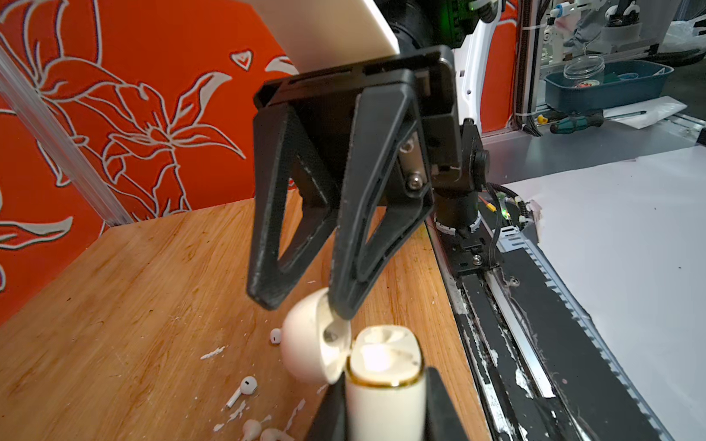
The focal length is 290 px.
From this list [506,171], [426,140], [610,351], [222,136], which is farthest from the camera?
[222,136]

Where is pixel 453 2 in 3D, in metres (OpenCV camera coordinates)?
(0.073, -0.147, 0.201)

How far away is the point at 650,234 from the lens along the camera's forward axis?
332mm

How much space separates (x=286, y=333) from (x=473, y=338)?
0.27 metres

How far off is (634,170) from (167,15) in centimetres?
87.0

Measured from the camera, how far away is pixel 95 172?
75.1 centimetres

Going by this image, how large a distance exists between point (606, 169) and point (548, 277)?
0.905 ft

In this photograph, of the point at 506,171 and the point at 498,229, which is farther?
the point at 506,171

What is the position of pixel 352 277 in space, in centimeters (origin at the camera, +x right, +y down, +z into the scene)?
(0.0, 1.8, 10.1)

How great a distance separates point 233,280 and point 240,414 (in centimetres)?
20.6

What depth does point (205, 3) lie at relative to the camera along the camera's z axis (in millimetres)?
568

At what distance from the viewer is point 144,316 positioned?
0.46 metres

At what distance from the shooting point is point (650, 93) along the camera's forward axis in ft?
1.88

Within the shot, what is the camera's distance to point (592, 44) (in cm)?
93.4

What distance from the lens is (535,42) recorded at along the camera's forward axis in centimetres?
55.8

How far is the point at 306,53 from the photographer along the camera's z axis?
132mm

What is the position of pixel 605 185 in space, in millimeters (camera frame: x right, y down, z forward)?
(407, -53, 425)

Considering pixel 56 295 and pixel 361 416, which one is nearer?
pixel 361 416

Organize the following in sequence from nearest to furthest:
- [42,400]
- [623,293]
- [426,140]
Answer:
[426,140] → [623,293] → [42,400]

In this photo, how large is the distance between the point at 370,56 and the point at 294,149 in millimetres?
52

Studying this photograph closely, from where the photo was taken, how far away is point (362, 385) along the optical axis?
7.1 cm

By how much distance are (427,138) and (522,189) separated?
41.9cm

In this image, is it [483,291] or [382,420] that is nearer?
[382,420]
